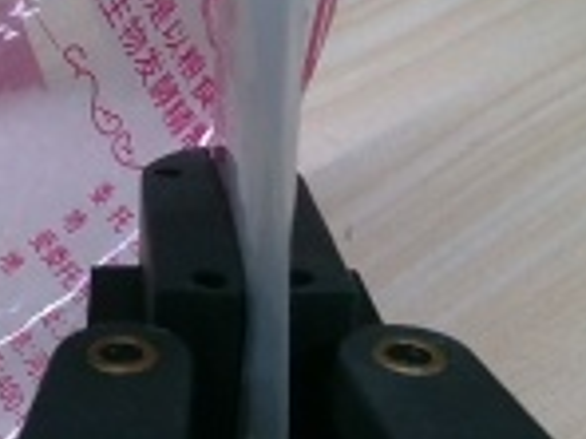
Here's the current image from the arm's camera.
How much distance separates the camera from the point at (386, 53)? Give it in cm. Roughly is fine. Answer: 22 cm
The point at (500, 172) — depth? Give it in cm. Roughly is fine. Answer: 21 cm
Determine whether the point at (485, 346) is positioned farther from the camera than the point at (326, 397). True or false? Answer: true
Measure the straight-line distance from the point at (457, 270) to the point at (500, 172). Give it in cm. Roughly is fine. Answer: 3 cm
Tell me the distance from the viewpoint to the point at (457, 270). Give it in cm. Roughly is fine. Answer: 19 cm
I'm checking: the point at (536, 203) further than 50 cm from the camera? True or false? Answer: false
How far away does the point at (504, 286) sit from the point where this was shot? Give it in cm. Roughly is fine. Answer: 19 cm
